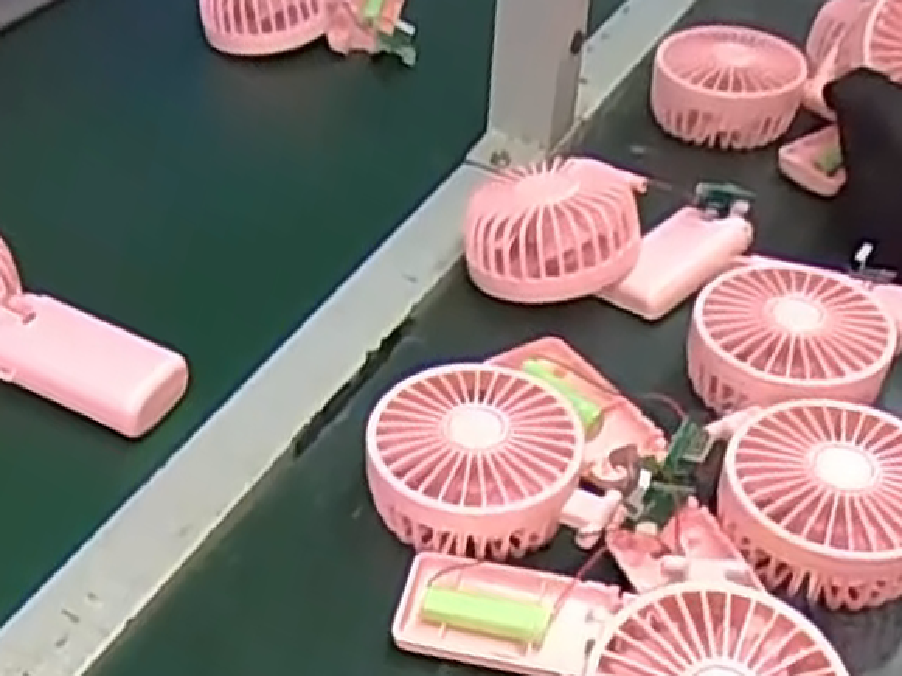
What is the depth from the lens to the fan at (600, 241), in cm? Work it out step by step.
Edges: (464, 217), (747, 250)
Physical size parallel to the image plane ≈ 14.7 cm
Apparent size = √((747 − 464)² + (250 − 217)²) = 285 px
Focal length ≈ 1200 px
Distance = focal length × physical size / apparent size = 1200 × 14.7 / 285 = 61.9 cm
